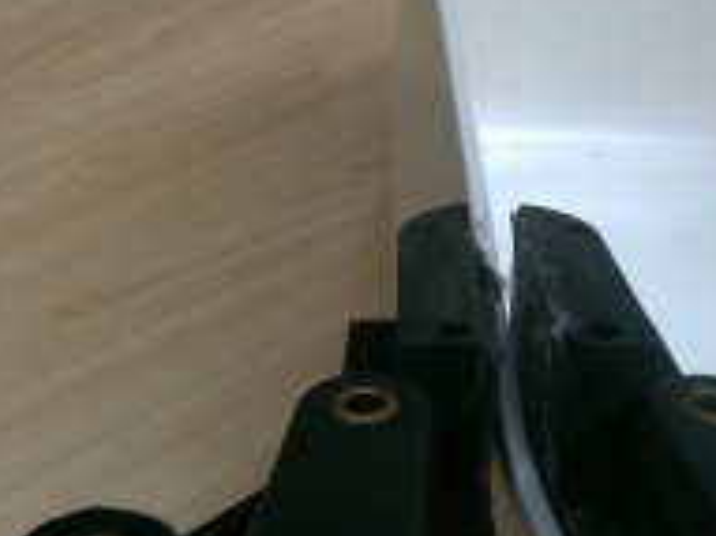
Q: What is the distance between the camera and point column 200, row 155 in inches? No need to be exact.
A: roughly 12 inches
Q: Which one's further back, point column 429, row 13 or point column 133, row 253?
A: point column 133, row 253
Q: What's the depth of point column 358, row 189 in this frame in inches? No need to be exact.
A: roughly 12 inches
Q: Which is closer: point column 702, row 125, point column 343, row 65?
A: point column 702, row 125
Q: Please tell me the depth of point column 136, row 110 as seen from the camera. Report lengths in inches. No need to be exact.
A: roughly 13 inches
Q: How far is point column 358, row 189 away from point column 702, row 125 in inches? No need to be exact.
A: roughly 5 inches
